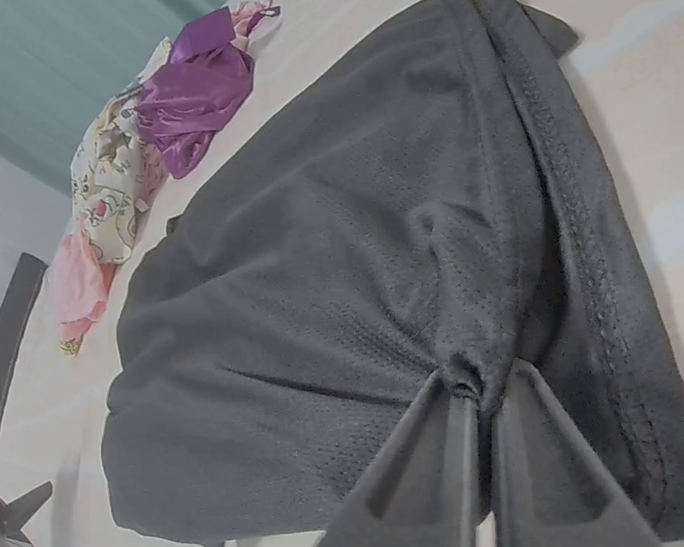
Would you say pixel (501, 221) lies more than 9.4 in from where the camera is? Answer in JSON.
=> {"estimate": false}
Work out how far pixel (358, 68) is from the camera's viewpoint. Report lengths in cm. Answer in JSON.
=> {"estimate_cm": 18.3}
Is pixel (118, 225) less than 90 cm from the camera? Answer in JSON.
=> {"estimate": true}
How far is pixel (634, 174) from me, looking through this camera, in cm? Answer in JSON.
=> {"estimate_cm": 9.2}
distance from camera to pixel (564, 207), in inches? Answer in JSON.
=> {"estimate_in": 3.8}
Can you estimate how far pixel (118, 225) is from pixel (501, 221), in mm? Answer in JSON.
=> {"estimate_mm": 480}
